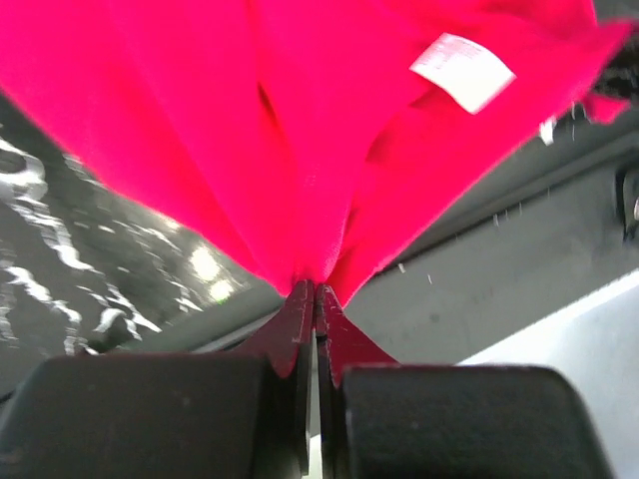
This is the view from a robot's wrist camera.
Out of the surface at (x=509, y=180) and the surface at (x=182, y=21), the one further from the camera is the surface at (x=509, y=180).
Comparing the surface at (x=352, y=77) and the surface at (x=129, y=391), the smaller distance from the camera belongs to the surface at (x=129, y=391).
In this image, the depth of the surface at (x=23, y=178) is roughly 9 inches.
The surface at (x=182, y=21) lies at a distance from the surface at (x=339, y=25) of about 3 inches.
